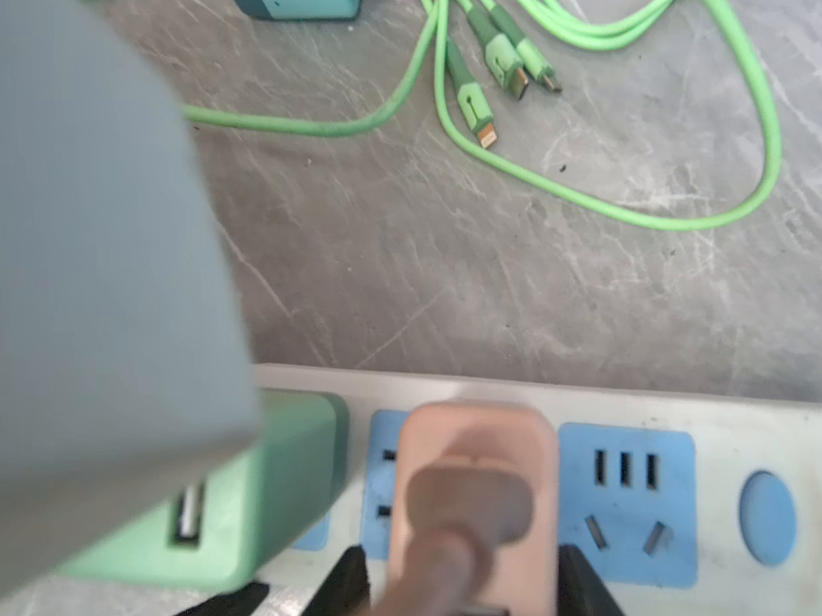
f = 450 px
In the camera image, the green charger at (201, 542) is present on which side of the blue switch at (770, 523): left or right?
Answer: left
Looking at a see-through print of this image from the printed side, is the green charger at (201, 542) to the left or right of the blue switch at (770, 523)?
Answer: left
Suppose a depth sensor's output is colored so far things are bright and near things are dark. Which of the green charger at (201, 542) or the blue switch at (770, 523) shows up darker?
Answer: the green charger
